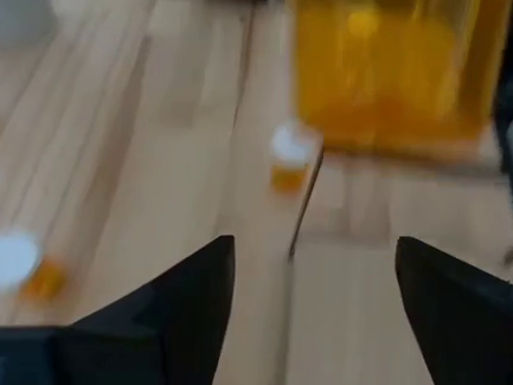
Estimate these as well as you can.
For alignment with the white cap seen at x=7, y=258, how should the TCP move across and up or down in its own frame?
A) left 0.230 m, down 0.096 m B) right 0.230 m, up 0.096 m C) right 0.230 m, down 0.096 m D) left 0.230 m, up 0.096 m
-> A
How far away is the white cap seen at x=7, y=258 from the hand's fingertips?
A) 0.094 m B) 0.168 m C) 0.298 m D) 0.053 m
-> C
